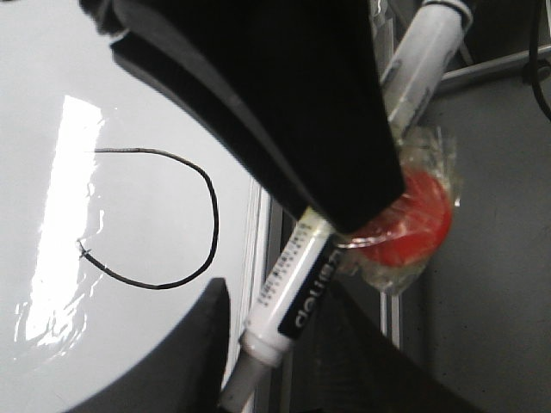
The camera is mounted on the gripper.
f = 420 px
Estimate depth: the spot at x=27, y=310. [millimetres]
338
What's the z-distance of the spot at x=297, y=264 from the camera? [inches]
4.2
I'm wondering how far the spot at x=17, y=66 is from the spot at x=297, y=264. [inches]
16.1
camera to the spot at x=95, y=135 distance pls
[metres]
0.388
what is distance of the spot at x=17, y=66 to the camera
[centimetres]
40.3
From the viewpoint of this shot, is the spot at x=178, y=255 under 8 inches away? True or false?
false
